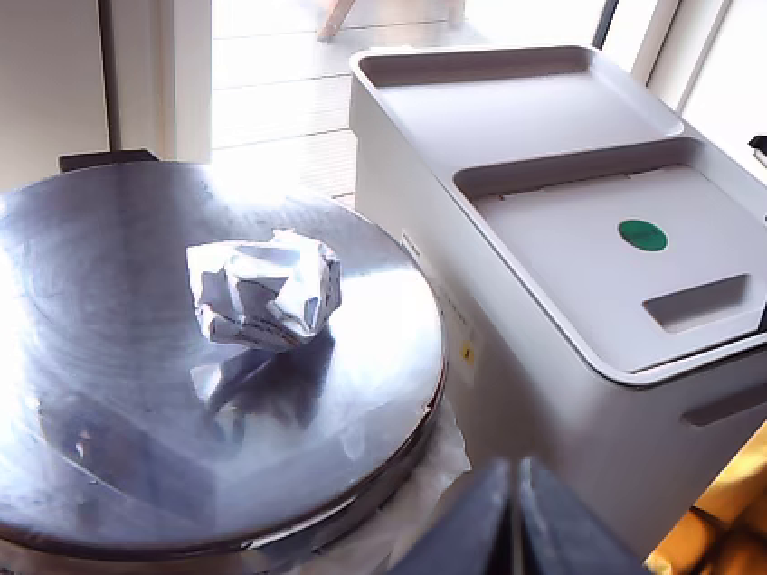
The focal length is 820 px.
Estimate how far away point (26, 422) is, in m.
0.366
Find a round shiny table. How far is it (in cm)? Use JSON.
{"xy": [58, 405], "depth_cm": 37.6}
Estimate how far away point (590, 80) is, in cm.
72.7
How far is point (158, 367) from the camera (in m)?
0.407
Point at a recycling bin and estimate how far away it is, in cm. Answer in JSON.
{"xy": [529, 386], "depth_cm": 50.3}
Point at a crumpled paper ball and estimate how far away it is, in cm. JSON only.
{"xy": [265, 290], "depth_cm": 40.6}
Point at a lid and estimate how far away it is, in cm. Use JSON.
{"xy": [621, 235], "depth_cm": 57.5}
